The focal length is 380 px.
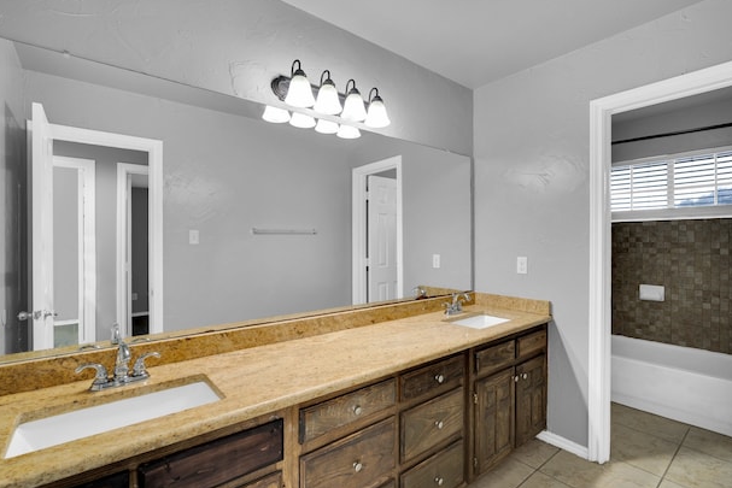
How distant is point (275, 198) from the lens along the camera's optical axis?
178cm

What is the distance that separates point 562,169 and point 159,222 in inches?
86.0

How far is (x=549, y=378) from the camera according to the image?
7.82 feet

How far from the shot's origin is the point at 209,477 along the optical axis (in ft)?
3.37

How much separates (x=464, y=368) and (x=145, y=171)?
159 centimetres

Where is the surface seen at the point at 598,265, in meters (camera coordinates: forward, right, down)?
(2.14, 1.33, 0.12)

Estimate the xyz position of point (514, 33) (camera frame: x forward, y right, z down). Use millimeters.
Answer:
(2061, 805, -1142)

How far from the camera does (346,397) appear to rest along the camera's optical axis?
1330mm

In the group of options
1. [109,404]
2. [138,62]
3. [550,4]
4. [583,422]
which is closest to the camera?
[109,404]

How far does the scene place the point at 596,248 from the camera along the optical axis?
214 centimetres

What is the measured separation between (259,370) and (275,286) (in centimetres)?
49

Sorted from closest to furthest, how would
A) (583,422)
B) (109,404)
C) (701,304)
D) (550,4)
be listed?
(109,404), (550,4), (583,422), (701,304)

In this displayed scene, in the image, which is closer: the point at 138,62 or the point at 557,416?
the point at 138,62

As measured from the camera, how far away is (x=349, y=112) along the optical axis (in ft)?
6.52

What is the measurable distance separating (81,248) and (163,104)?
608 mm

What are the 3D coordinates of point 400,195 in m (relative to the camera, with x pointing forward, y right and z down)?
(2.30, 0.21, -0.29)

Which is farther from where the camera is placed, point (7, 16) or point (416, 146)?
point (416, 146)

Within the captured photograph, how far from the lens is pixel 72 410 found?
1.12 metres

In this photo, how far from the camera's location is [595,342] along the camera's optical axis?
7.11ft

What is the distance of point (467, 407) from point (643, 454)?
1.33m

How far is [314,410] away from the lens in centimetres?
124

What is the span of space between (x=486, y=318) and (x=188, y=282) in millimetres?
1781
